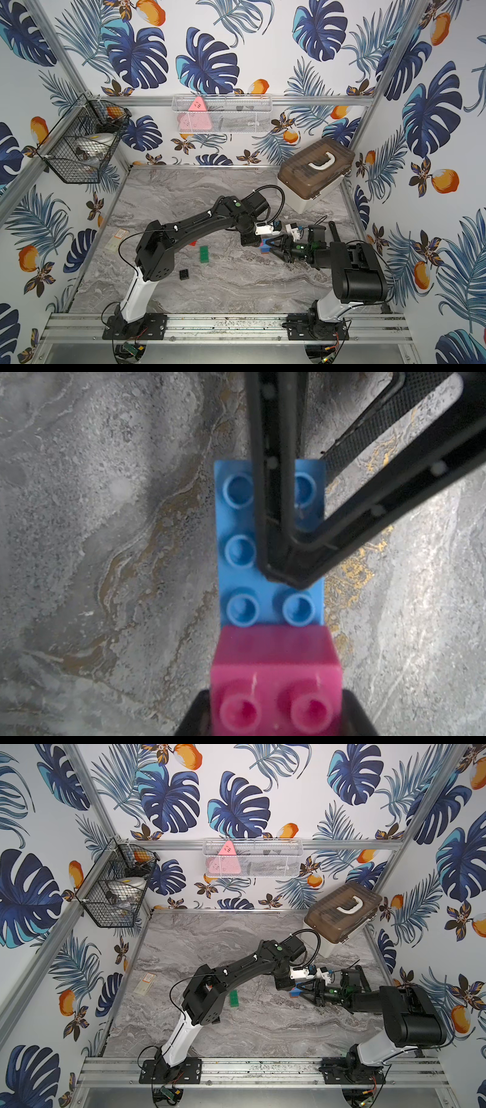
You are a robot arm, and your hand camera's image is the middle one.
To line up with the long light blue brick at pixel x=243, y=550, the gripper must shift left.
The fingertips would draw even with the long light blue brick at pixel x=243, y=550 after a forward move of 17 mm.
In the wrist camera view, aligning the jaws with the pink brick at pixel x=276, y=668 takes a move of 1 mm left and 26 mm up.
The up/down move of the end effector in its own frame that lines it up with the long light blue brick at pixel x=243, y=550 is 40 mm up.
